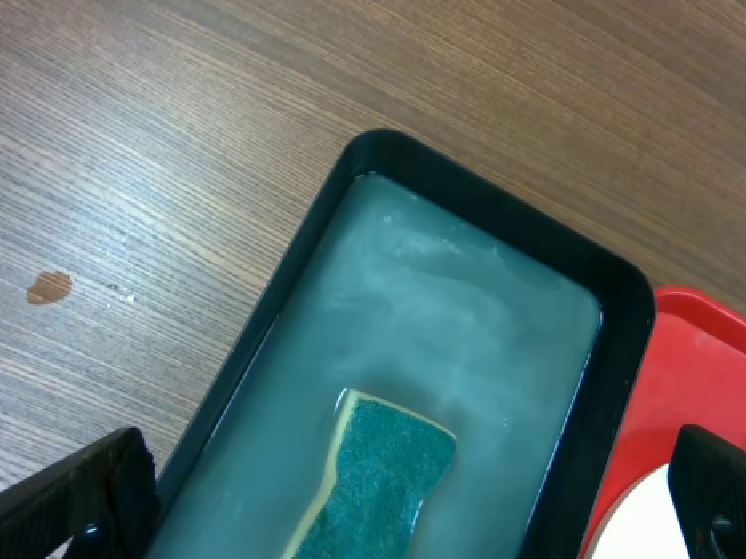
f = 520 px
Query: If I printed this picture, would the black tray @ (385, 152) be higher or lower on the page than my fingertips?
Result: higher
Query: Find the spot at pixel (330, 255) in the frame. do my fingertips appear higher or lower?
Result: lower
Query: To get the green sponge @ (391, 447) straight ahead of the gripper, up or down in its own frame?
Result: down
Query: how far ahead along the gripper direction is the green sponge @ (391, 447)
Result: 11.1 cm
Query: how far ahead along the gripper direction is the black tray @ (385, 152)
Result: 20.4 cm
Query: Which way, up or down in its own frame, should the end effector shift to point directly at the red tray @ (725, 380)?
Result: down
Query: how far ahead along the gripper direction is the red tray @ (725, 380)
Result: 19.2 cm
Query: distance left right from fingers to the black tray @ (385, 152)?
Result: left: 1.4 cm
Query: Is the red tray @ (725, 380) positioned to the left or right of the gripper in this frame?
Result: right
